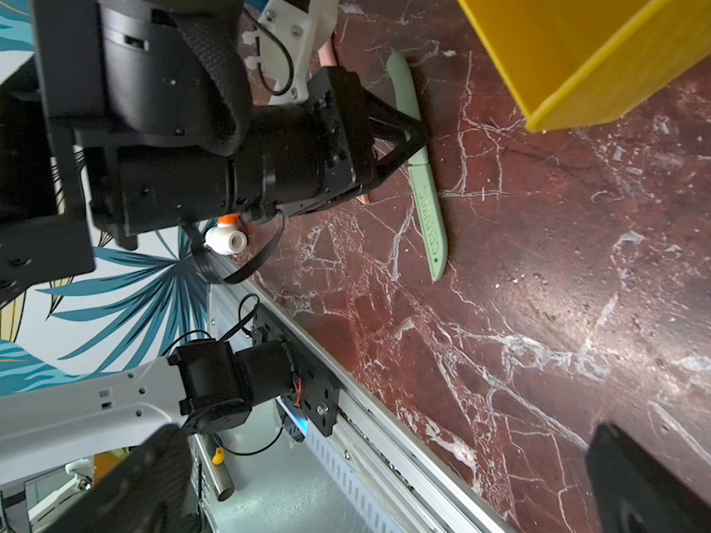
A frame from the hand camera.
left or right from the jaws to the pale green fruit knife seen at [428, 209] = right
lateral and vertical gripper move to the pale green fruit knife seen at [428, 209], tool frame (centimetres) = 3.3 right and 5.5 down
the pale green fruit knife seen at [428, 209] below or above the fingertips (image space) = above
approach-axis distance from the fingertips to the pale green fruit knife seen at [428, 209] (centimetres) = 22.6
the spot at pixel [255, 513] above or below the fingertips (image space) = below
